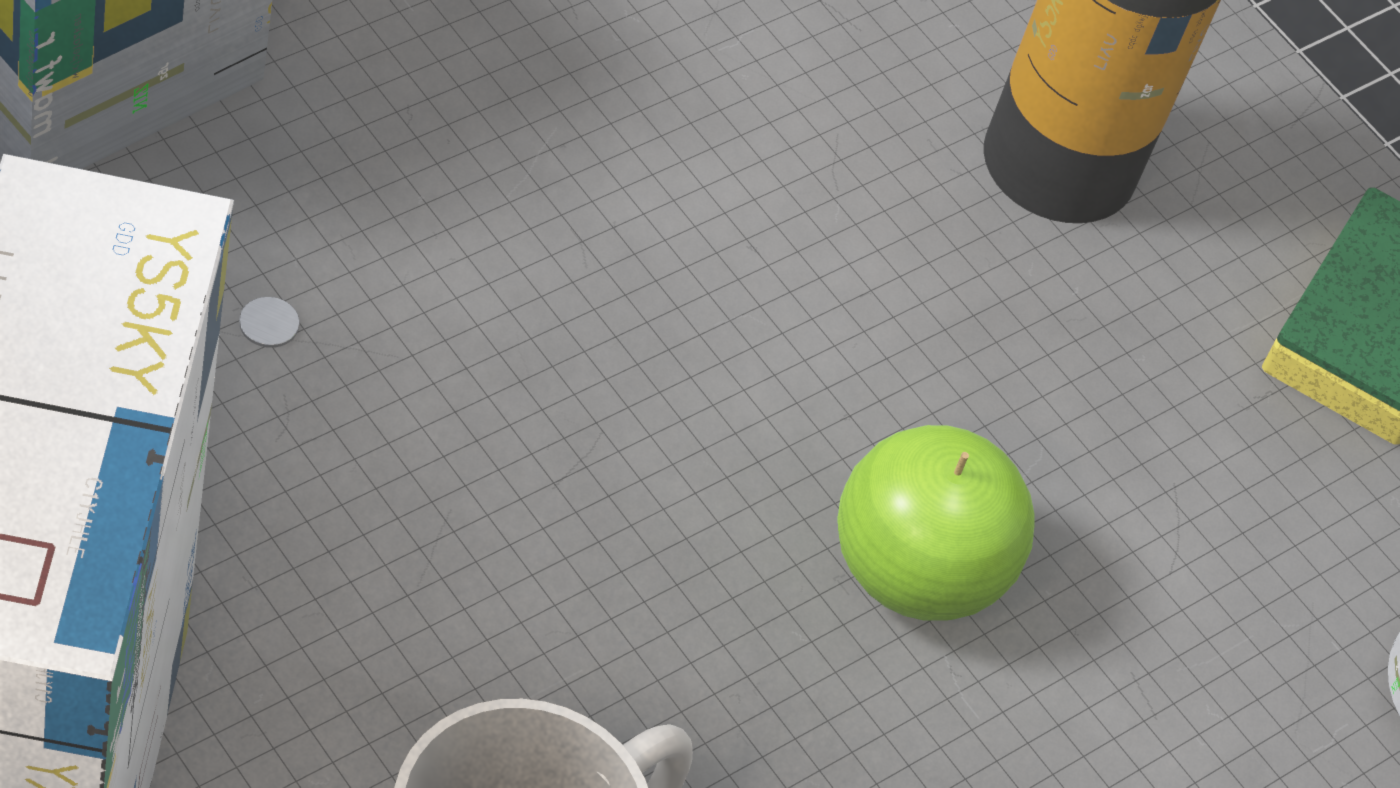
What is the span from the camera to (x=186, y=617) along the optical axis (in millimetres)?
1054

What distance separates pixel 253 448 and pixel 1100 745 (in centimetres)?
30.0

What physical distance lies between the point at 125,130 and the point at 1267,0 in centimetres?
152.0

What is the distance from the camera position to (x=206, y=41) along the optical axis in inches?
46.03

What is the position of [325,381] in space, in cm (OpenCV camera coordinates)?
(-12.8, -0.4, 114.1)

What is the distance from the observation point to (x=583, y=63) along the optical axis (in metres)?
1.246

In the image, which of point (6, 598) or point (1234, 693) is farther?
point (1234, 693)

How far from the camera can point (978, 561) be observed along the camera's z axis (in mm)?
1087

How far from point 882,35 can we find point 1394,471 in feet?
0.843

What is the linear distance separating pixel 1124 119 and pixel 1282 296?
0.100 meters

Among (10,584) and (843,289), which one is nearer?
(10,584)

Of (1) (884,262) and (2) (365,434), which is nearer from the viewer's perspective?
(2) (365,434)

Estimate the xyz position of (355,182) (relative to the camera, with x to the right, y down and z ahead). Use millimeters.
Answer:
(-123, -76, 1194)

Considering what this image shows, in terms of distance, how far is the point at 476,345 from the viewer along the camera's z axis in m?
1.162

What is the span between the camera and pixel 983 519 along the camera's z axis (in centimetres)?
108.7

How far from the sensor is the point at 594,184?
3.980 ft

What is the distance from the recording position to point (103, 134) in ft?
3.831

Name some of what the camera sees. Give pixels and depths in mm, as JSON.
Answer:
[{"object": "coin", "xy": [269, 322], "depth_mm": 1149}]
